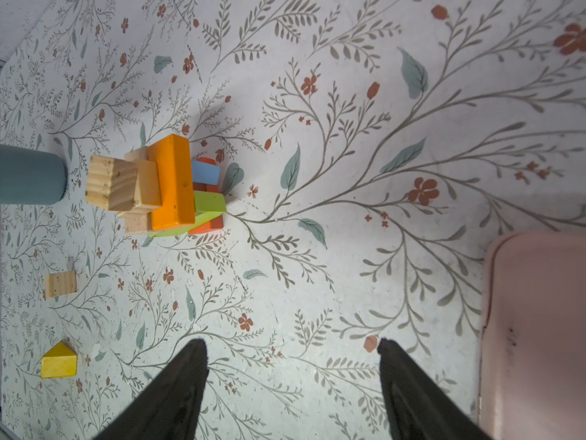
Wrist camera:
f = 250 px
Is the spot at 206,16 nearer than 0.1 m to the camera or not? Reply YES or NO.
NO.
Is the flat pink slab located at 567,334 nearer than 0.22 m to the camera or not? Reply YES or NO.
YES.
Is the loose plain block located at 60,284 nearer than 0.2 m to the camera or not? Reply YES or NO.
NO.
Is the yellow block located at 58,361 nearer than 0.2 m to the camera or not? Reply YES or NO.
NO.
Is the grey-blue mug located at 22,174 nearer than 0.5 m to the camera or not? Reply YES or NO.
YES.
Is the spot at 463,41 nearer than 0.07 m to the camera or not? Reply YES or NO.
NO.
